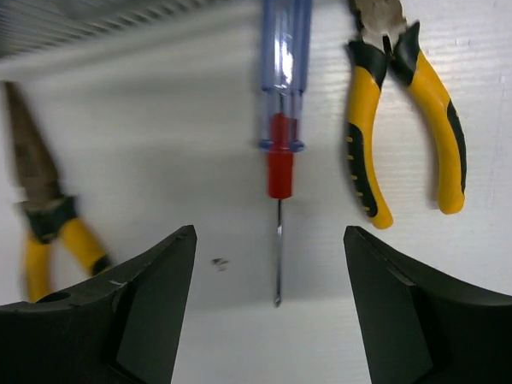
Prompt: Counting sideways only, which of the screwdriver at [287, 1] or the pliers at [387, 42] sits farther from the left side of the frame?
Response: the pliers

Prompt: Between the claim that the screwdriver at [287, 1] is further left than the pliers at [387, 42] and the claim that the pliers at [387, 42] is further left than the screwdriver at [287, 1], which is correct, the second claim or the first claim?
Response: the first claim

